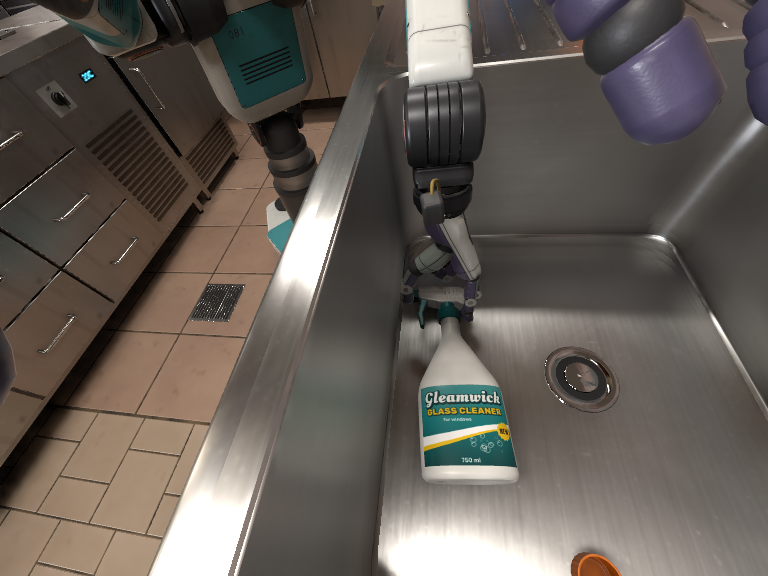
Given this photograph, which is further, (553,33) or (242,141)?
(242,141)

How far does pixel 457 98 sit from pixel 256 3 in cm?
55.4

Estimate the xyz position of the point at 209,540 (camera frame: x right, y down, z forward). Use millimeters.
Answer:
(-75, 109, 132)

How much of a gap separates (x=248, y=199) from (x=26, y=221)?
960 millimetres

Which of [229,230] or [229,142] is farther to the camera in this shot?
[229,142]

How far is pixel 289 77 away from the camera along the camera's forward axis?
697 mm

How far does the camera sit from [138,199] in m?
1.375

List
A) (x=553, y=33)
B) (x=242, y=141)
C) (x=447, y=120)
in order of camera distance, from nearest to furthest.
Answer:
(x=447, y=120) → (x=553, y=33) → (x=242, y=141)

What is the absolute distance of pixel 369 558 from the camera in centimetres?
32.9

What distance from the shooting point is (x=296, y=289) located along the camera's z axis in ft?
0.682

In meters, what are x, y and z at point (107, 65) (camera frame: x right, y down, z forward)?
(-1.121, -0.902, 1.242)

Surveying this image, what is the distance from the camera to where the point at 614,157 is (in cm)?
44.4

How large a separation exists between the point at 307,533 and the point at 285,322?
0.426 ft

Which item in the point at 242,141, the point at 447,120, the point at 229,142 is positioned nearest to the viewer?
the point at 447,120

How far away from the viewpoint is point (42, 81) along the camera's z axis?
3.421ft

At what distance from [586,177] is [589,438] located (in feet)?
1.225

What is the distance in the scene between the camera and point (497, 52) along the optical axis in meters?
0.406

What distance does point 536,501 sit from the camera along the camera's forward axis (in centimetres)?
34.7

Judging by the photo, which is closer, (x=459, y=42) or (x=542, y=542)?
(x=459, y=42)

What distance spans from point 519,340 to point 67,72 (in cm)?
172.9

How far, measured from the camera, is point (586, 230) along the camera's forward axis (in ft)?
1.808

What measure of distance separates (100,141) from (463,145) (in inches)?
62.85

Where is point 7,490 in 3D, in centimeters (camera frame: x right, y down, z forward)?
(-127.3, 68.4, 103.6)
